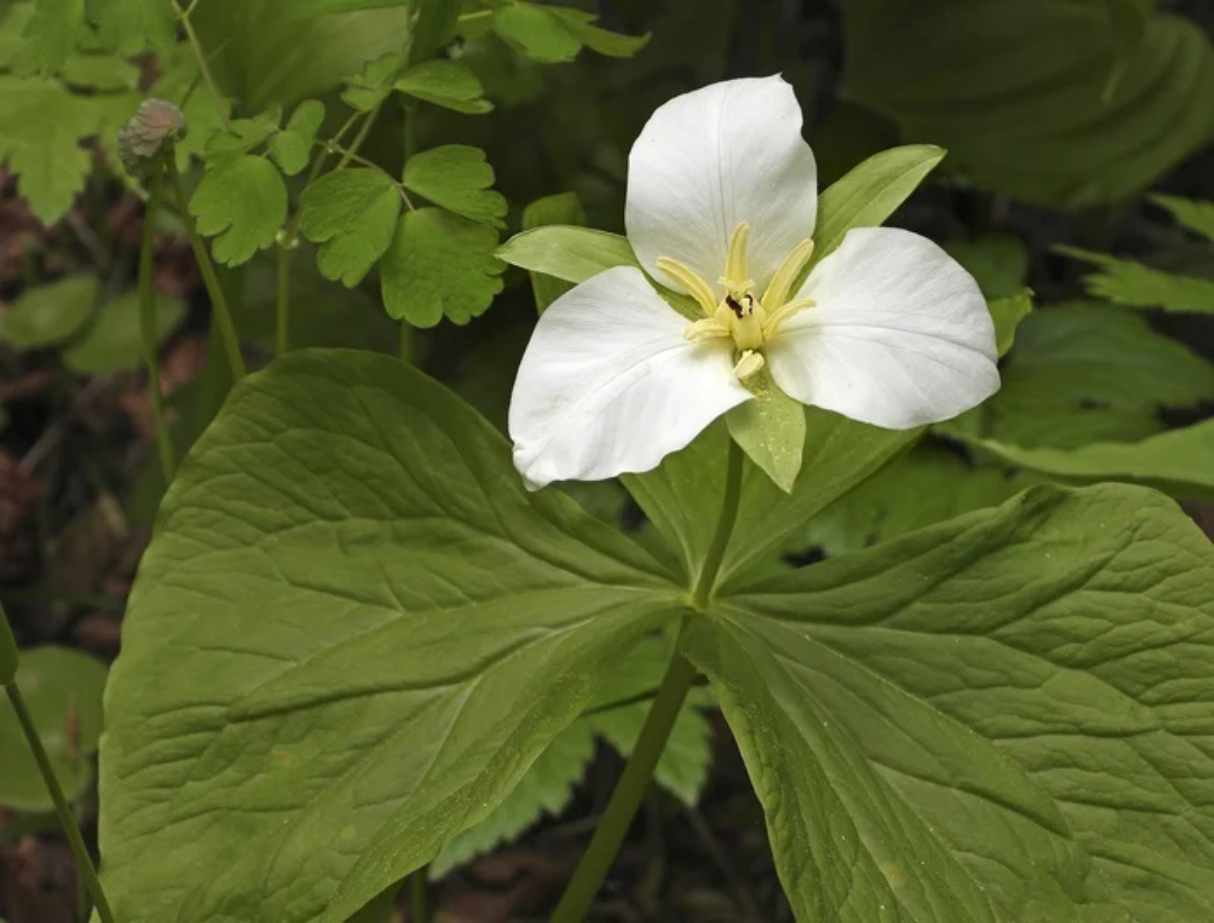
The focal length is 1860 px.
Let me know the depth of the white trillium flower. 30.3 cm
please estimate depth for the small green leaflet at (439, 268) 32.8 cm
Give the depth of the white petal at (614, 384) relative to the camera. 28.9 cm
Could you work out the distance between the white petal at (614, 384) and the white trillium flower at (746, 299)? 2.9 cm
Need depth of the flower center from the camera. 30.2 cm
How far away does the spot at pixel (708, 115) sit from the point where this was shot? 30.5 cm
